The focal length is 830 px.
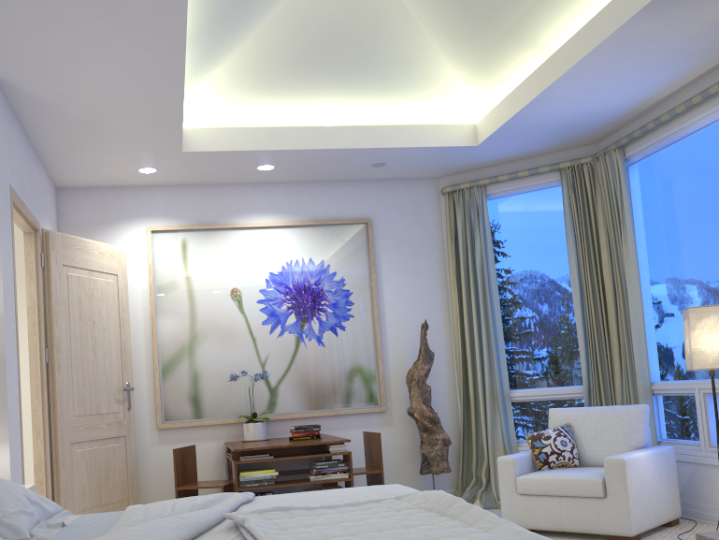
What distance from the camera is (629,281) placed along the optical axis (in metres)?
5.50

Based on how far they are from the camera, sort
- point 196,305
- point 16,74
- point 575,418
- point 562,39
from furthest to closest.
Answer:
point 196,305 → point 575,418 → point 562,39 → point 16,74

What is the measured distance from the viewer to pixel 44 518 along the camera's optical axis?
9.67 ft

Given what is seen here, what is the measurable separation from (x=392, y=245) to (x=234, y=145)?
1592 mm

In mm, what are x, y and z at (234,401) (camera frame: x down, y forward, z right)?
(956, 5929, -909)

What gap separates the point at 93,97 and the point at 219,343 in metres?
2.26

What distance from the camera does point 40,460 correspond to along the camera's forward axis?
4719 millimetres

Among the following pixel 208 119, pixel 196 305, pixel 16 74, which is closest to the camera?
pixel 16 74

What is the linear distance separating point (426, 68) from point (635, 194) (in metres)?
1.62

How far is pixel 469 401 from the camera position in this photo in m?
6.19

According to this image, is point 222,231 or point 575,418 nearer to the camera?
point 575,418

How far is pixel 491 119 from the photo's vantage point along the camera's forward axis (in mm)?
5506

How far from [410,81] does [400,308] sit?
1.71 metres

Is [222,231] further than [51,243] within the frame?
Yes

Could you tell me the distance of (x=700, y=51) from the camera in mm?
4391

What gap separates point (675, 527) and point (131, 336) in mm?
3748

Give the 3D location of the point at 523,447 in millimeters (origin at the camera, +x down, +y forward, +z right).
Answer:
(1291, 6012, 1187)

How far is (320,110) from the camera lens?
18.3ft

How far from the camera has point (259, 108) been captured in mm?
5465

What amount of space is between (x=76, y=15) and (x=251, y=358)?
3150mm

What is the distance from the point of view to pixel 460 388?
623cm

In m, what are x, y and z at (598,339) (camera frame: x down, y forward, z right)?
(0.48, 5.81, 1.65)

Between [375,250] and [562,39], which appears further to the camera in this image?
[375,250]
